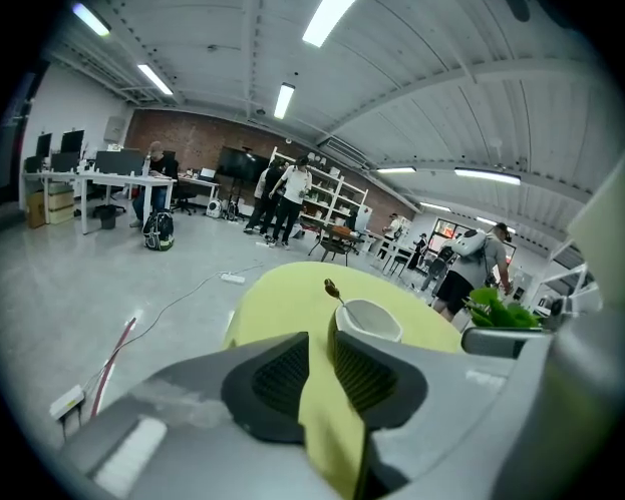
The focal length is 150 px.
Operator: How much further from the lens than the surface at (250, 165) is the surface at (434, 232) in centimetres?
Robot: 127cm
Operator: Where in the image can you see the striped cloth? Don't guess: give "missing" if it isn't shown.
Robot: missing
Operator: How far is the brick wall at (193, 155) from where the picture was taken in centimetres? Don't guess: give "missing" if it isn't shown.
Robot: 311cm
